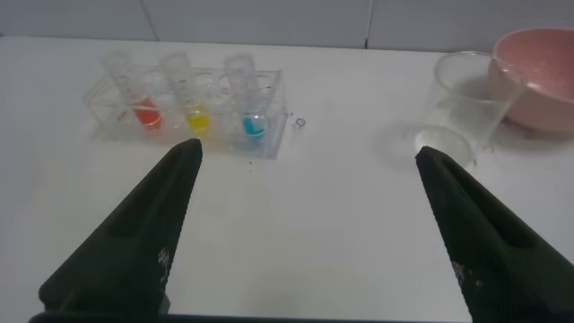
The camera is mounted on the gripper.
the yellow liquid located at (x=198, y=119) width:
2.7 centimeters
